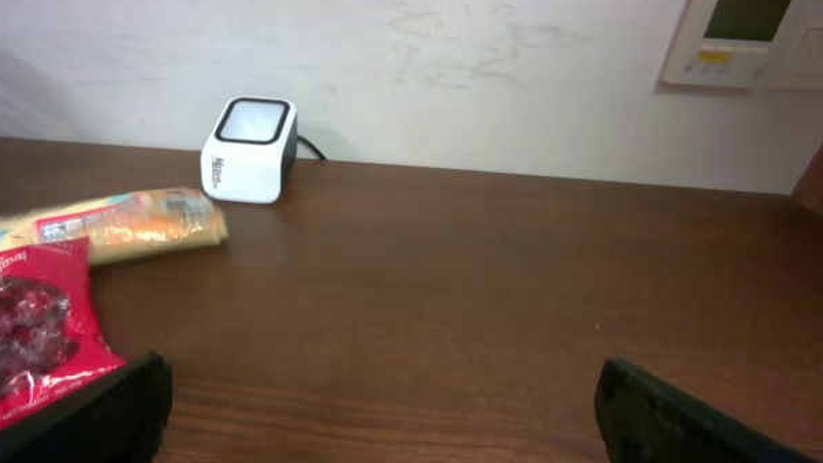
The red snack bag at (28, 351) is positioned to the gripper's left.
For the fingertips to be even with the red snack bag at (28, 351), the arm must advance 5 inches.
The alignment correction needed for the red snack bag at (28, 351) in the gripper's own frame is 8 inches left and 4 inches down.
